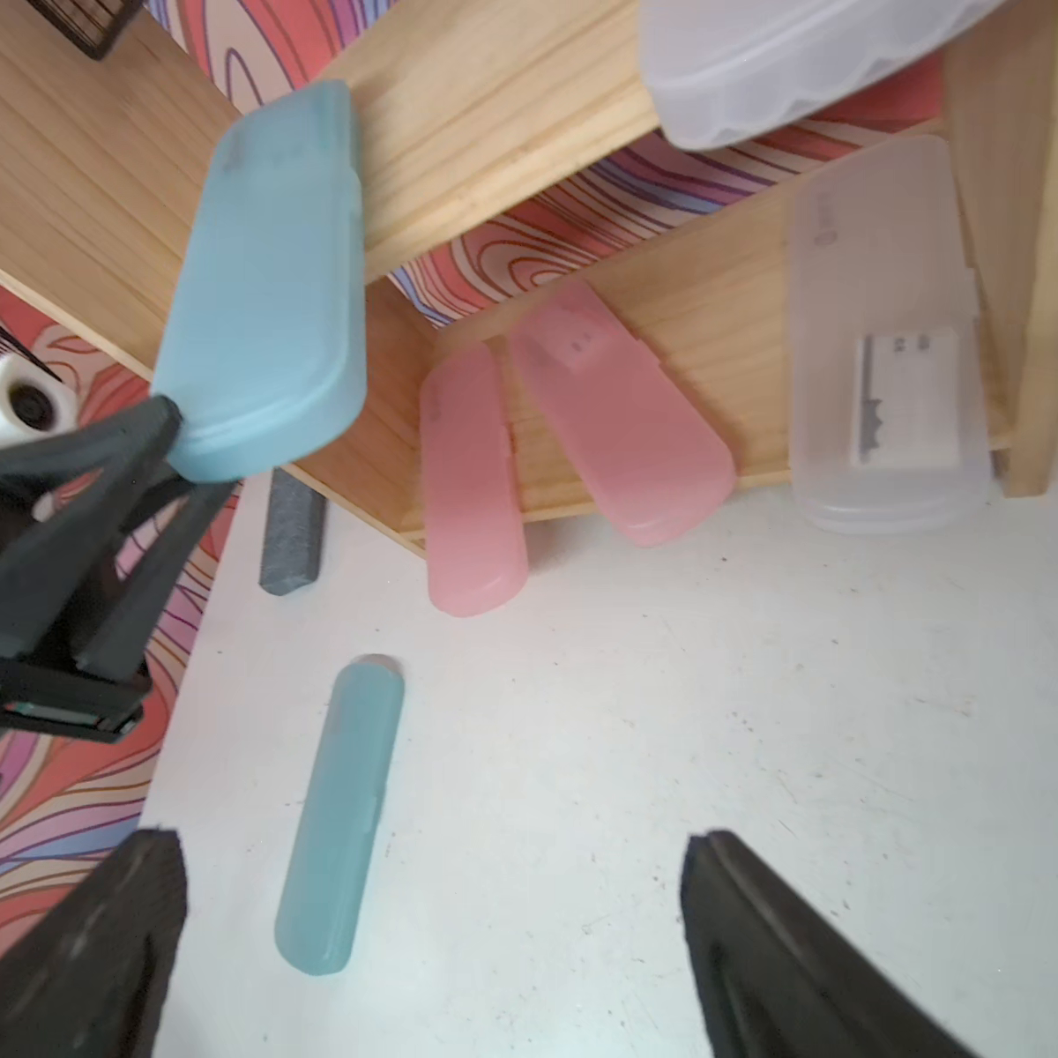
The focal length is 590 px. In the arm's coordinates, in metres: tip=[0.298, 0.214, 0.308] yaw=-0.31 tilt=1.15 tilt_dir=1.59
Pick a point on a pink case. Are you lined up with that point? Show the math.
Pink case: at (650, 457)
Where the gripper would land, going straight down: (798, 922)
Gap right in the picture: about -0.002 m
Gap up in the picture: about 0.222 m
Picture right, in the arm's axes = (cos(yaw), sin(yaw)) = (cos(-0.31), sin(-0.31)) = (0.952, -0.305)
Picture up, in the arm's axes = (-sin(yaw), cos(yaw)) = (0.305, 0.952)
Move = gap right * picture right + gap up * picture up = -0.002 * (0.952, -0.305) + 0.222 * (0.305, 0.952) = (0.066, 0.212) m
New position = tip + move = (0.298, 0.214) + (0.066, 0.212) = (0.364, 0.426) m
Length of the move = sqrt(0.066^2 + 0.212^2) = 0.222 m
Lined up (within 0.02 m)? 0.222 >= 0.02, so no
